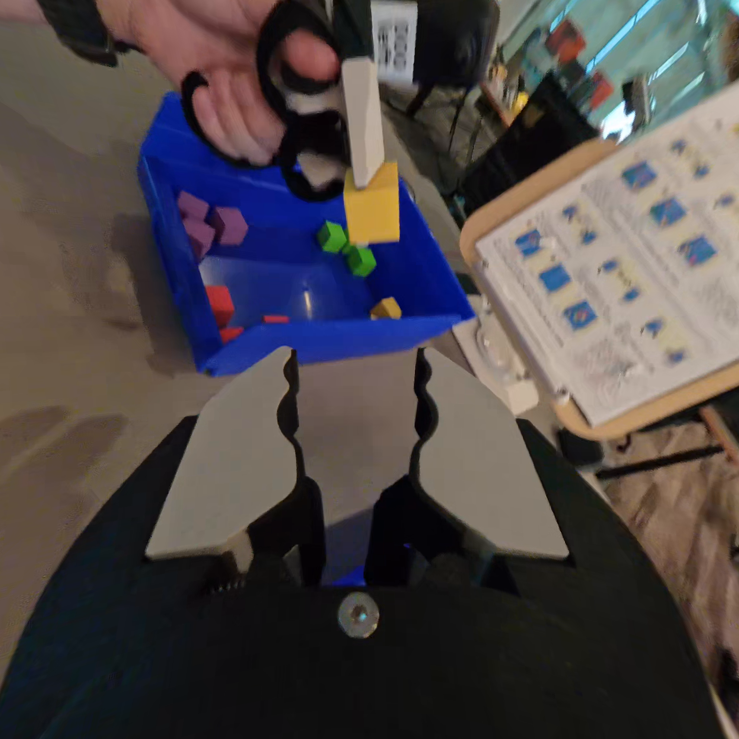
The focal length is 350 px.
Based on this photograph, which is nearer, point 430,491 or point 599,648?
point 599,648

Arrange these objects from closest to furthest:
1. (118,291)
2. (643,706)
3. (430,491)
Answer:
(643,706) < (430,491) < (118,291)

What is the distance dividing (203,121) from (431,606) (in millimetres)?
260

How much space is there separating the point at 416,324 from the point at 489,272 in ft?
0.580

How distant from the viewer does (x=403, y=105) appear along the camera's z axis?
3.406 meters

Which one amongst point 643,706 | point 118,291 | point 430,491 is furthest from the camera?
point 118,291

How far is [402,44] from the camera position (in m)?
0.229

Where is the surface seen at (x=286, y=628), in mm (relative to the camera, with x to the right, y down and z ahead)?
(-12, 36, 47)

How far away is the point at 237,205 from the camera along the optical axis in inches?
14.82

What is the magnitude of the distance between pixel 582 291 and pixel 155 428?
0.495 metres

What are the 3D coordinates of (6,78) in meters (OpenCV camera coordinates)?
(-0.323, -0.258, 0.303)

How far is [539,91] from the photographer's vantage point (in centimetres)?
178.6

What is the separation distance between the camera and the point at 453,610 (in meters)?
0.050

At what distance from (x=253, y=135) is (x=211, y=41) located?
0.165ft

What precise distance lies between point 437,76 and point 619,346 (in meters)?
0.372

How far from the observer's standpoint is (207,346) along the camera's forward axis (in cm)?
24.8

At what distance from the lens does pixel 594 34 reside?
4923mm

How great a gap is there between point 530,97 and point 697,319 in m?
1.982

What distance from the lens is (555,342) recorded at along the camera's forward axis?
45.8 centimetres

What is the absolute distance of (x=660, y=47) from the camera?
15.826 ft

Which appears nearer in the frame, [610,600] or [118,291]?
[610,600]

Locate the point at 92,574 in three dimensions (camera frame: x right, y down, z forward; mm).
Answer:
(-46, 34, 56)

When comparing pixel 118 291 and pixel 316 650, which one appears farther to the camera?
pixel 118 291
